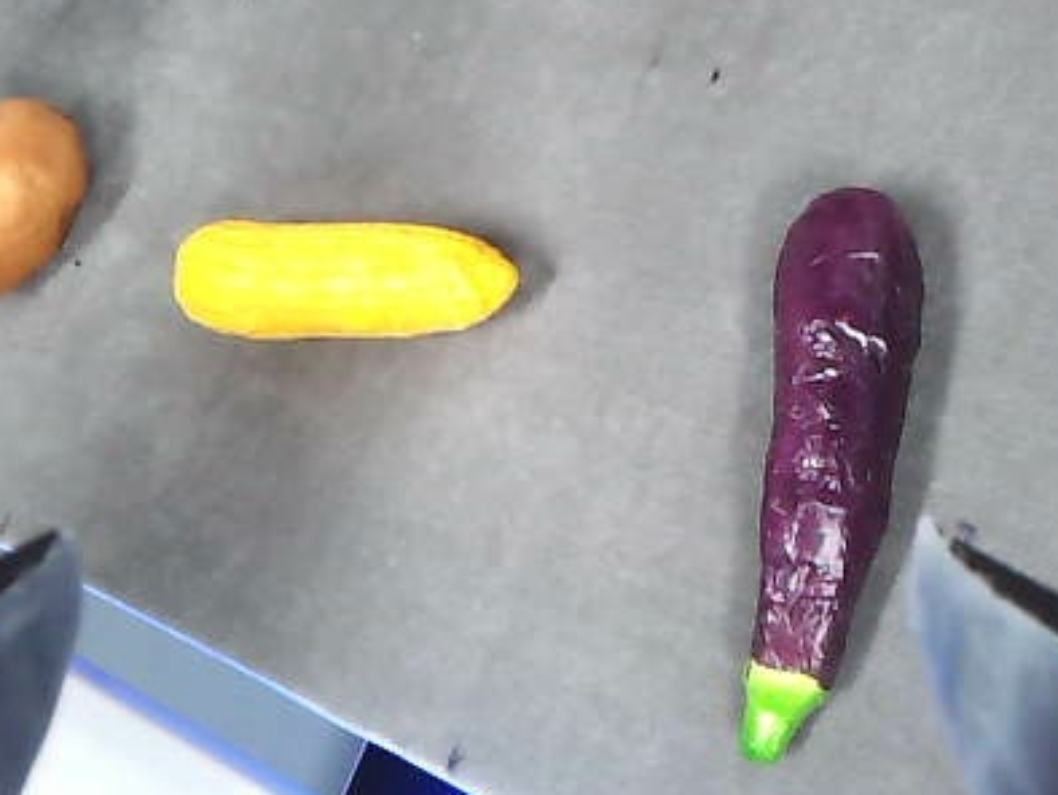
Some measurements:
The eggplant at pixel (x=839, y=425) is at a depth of 34.0cm.
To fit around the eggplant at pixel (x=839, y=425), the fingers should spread 3.7cm.
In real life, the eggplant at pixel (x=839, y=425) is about 15.2cm long.
